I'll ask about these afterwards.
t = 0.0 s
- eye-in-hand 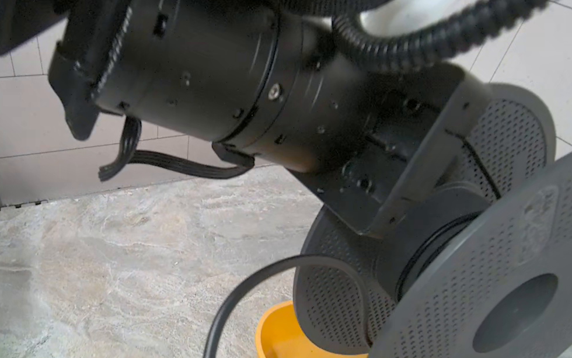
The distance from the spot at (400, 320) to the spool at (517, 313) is 3.8 in.
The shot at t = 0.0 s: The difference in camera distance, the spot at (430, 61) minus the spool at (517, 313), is -4.7 in.
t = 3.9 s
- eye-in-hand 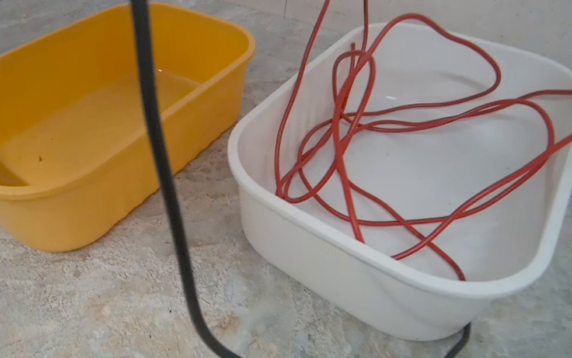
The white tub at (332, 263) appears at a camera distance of 8.0 in.
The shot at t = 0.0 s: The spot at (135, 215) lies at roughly 22.7 in from the camera.
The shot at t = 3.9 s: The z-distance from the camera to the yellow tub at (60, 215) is 8.0 in.
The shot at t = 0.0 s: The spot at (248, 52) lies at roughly 4.9 in from the camera.
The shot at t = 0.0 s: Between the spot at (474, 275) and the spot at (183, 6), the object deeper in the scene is the spot at (474, 275).
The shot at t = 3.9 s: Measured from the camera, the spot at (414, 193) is 12.2 in away.
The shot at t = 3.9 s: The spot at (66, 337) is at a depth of 7.7 in.
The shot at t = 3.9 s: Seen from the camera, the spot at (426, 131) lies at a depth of 14.4 in.
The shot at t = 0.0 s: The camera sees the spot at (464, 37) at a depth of 4.3 in.
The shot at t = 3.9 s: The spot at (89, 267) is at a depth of 9.0 in.
